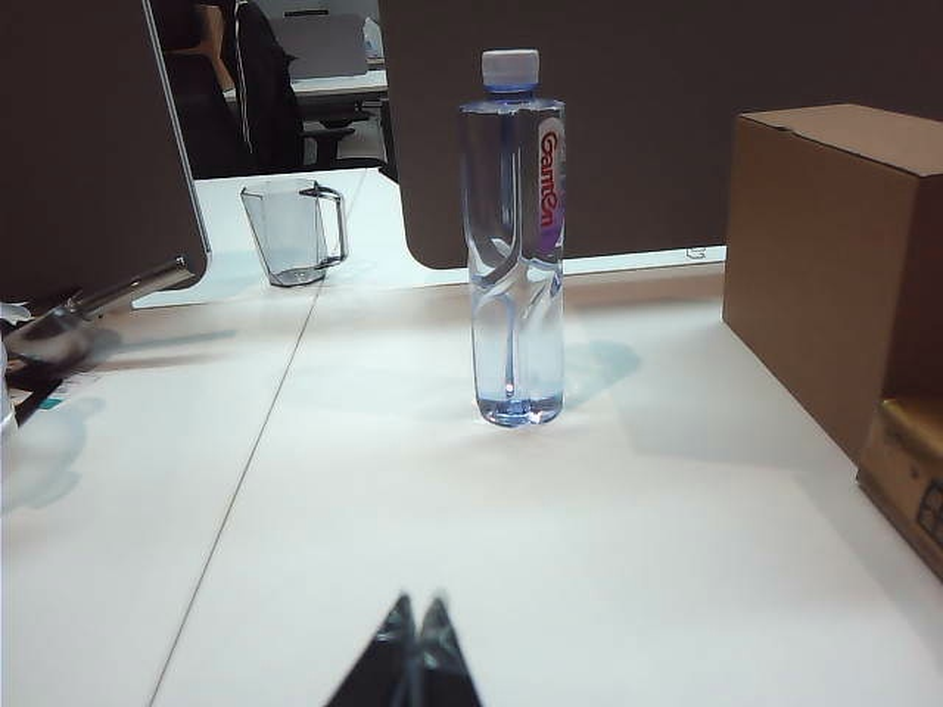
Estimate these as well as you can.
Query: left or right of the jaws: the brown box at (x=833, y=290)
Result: Right.
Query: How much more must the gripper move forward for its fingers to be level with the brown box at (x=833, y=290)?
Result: About 30.7 centimeters.
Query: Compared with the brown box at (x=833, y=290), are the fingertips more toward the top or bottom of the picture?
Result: Bottom.
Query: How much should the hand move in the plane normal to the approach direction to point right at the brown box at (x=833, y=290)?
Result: Right: 21.4 centimeters / down: 8.1 centimeters.
